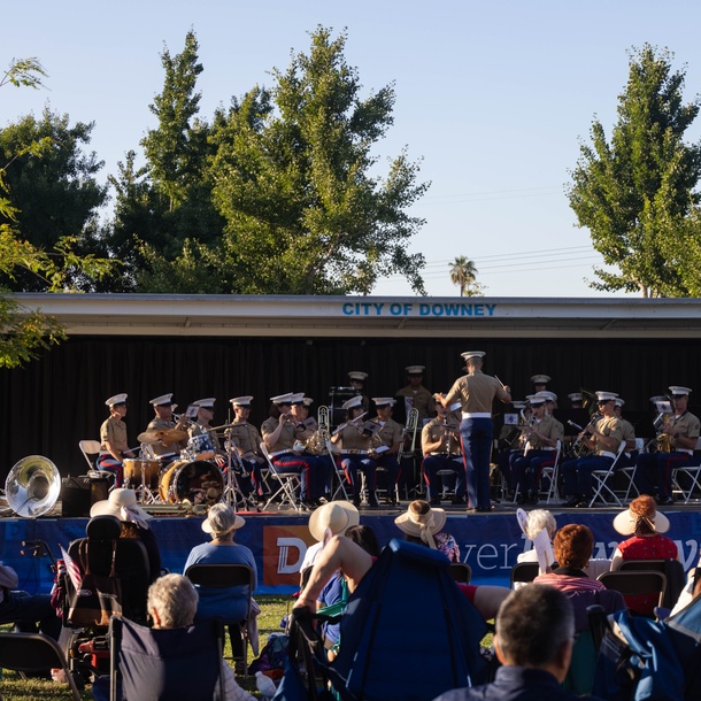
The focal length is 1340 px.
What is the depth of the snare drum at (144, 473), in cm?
1398.8
